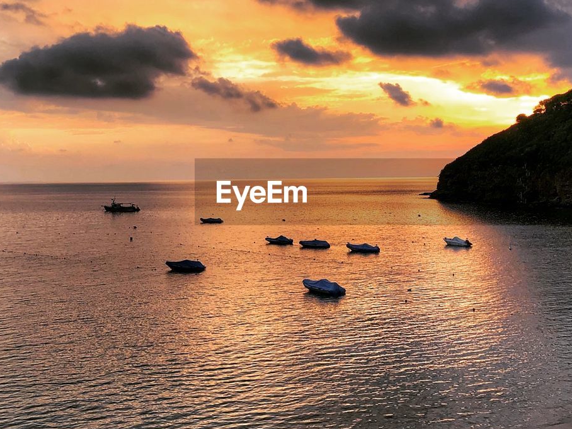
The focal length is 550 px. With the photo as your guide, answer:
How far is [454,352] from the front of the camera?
153ft

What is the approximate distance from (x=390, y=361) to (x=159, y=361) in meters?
18.9

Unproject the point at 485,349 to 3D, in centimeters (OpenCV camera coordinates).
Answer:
(1710, 1155, 4703)

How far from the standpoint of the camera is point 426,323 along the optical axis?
56033 millimetres

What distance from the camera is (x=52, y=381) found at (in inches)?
1655

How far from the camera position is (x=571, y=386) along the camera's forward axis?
124ft

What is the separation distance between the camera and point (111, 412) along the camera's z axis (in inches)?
1425

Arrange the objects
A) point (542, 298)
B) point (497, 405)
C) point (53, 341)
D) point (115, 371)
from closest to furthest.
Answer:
point (497, 405)
point (115, 371)
point (53, 341)
point (542, 298)

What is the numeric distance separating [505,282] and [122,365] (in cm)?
5407

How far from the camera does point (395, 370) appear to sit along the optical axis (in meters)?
42.6

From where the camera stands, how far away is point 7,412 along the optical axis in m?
36.7

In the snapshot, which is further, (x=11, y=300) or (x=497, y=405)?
(x=11, y=300)

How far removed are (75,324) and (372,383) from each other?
33.7 meters

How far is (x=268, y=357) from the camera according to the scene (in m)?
46.5

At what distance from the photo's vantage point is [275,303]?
220ft

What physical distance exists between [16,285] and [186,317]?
109 ft

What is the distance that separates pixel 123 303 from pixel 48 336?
1501cm

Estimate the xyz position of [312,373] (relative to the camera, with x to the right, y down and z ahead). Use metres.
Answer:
(2.02, 12.03, 42.27)

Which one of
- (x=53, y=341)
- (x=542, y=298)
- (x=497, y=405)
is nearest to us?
(x=497, y=405)

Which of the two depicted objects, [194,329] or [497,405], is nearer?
[497,405]

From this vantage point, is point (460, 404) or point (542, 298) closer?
point (460, 404)

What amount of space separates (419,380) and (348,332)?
13979mm

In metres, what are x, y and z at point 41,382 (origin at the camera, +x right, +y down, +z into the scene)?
(-17.75, 12.21, 41.97)
